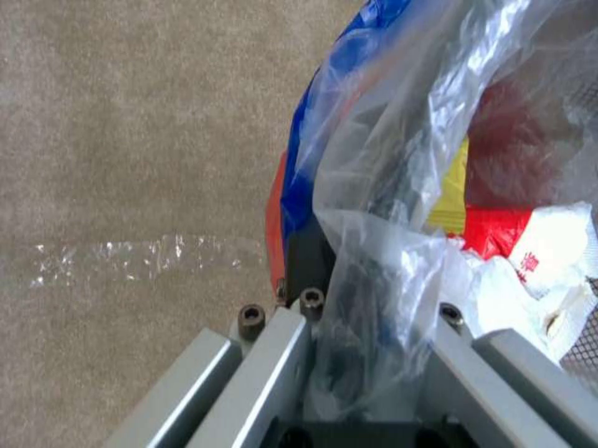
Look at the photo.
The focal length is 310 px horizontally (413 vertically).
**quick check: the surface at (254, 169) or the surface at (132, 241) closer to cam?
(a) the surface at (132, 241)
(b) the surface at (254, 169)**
(a) the surface at (132, 241)

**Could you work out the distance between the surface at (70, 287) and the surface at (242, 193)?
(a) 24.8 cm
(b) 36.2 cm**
(a) 24.8 cm

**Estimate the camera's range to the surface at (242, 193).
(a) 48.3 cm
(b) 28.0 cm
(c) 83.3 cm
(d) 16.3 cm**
(a) 48.3 cm

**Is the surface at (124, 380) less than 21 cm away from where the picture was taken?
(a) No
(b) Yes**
(a) No

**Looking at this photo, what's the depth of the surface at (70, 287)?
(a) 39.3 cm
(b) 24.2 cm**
(a) 39.3 cm

